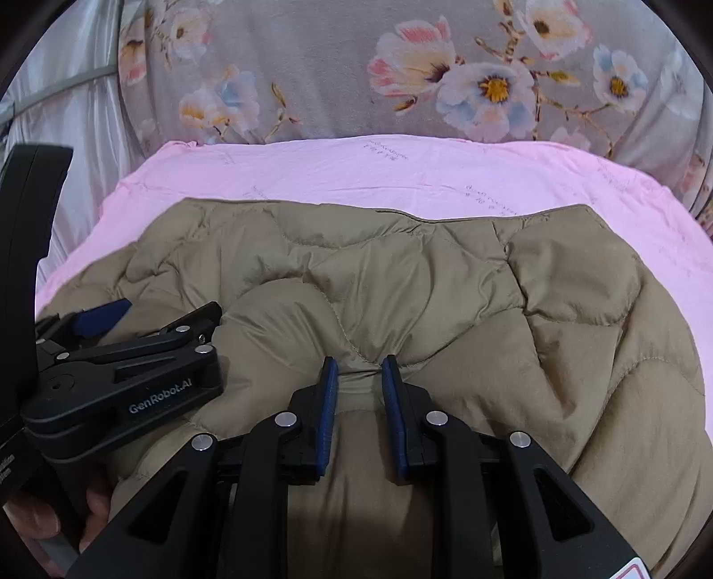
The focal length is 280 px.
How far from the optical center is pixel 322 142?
1.724ft

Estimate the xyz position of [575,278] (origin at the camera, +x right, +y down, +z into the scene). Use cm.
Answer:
(11.0, -1.1, 10.8)

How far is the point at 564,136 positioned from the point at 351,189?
514 millimetres

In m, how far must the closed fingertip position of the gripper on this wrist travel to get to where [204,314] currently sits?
0.090

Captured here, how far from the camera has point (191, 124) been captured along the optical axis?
55.5cm

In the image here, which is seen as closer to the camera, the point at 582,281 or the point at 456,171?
the point at 582,281

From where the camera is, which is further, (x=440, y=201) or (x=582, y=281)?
(x=440, y=201)

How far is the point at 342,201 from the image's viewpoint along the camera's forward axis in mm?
348

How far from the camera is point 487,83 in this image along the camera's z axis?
14.81 inches

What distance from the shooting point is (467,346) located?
0.112 metres

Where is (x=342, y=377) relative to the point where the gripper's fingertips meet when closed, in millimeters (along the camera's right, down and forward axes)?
(-8, -2, -9)

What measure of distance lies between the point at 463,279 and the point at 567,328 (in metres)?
0.060

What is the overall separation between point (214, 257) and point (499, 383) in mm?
177

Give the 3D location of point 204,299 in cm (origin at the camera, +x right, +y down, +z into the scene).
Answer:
(-9.4, 0.0, 15.1)

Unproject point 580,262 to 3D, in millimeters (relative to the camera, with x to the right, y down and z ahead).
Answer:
(118, -19, 110)

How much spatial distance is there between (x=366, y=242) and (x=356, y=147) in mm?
393

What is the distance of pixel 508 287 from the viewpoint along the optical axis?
0.127 m

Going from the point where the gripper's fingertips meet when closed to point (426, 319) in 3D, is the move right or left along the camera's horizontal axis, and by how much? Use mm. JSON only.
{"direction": "right", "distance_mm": 31}

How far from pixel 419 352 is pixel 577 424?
0.075 metres

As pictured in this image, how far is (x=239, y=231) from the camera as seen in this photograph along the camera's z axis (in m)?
0.172

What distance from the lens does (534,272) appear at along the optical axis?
12.6cm

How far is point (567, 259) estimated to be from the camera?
0.116 metres

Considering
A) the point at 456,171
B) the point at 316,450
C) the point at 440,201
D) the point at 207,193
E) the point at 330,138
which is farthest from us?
the point at 330,138

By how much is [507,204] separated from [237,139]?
0.663 meters

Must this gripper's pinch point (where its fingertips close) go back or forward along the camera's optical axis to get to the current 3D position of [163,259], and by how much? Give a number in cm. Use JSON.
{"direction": "forward", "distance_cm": 4.5}

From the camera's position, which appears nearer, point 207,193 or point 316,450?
point 316,450

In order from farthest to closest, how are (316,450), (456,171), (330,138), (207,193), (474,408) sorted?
(330,138) → (207,193) → (456,171) → (474,408) → (316,450)
